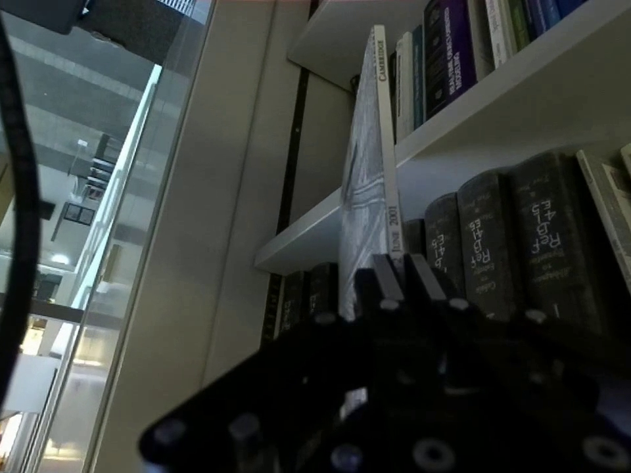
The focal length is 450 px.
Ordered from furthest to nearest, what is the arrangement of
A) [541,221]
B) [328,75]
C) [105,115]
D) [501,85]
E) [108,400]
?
[105,115]
[328,75]
[108,400]
[541,221]
[501,85]

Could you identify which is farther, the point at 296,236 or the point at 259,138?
the point at 259,138

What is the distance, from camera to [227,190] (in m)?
0.64

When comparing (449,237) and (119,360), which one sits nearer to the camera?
(449,237)

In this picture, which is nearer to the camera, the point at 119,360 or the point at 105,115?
the point at 119,360

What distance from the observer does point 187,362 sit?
534 mm

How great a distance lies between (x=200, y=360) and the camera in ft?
1.77

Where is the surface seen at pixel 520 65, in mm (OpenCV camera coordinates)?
(130, -109, 287)

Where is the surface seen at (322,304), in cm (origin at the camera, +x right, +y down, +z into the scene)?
(0.8, 8.2, 54.0)

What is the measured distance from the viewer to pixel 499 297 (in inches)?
12.72

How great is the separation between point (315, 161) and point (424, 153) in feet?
1.26

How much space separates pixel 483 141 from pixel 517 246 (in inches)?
3.24

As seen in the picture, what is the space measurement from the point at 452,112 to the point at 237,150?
15.98 inches

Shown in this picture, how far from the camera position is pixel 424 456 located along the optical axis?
0.231 ft

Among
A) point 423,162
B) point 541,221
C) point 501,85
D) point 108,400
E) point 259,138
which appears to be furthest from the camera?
point 259,138

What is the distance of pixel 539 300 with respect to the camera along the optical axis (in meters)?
0.31

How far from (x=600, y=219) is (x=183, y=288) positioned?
1.473 feet

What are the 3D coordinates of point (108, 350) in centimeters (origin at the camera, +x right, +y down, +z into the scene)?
(-25.6, 14.2, 55.7)

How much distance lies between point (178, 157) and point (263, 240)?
166mm

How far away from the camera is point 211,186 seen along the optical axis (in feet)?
2.07

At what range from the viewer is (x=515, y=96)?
11.60 inches

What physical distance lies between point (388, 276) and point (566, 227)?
0.22m

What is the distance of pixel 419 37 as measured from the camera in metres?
0.66
